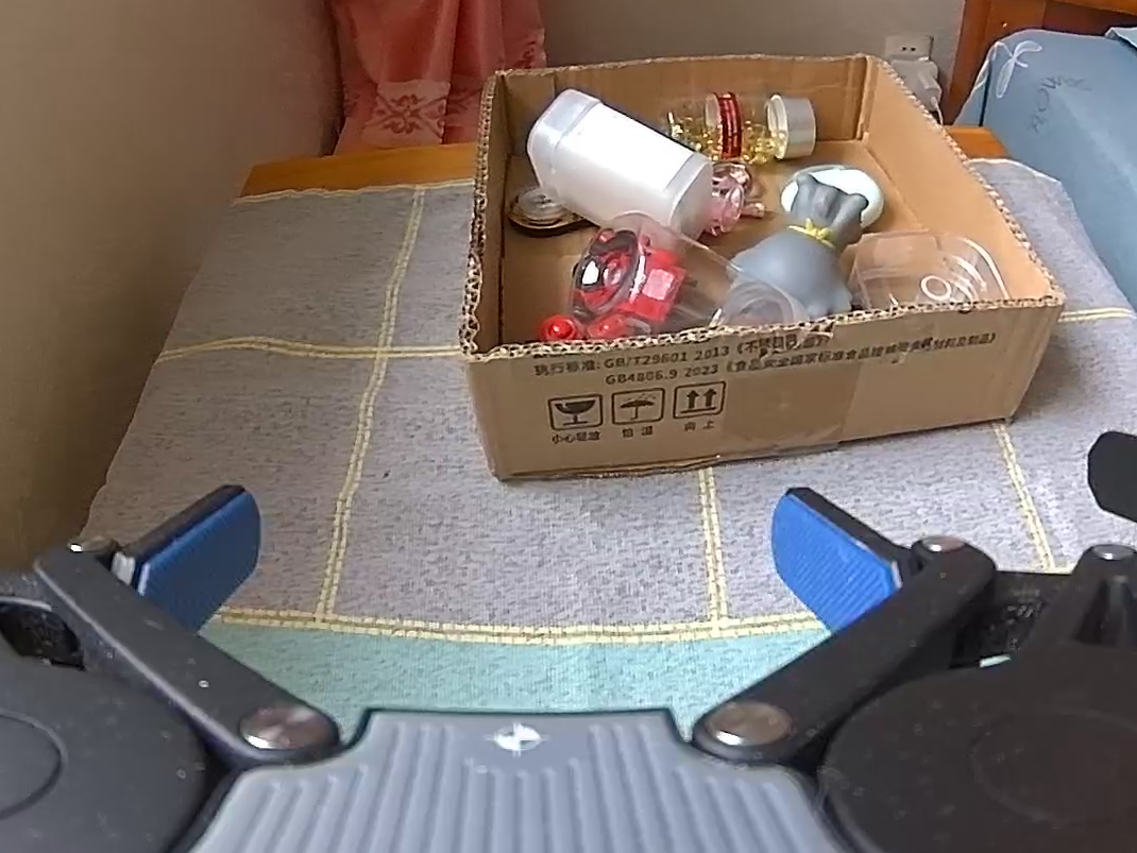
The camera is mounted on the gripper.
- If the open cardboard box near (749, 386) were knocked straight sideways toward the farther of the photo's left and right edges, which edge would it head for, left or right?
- Left.
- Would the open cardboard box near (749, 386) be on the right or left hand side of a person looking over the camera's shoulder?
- Right.
